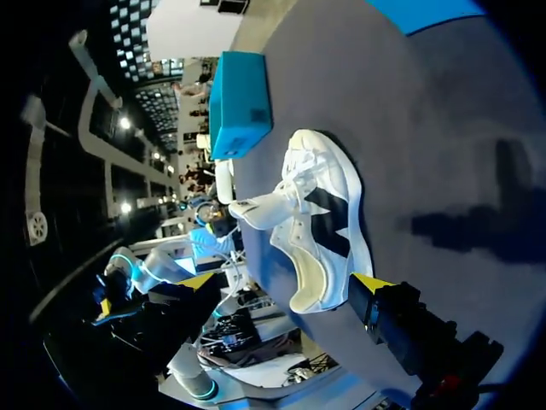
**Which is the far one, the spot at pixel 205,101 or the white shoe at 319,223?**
My answer is the spot at pixel 205,101.

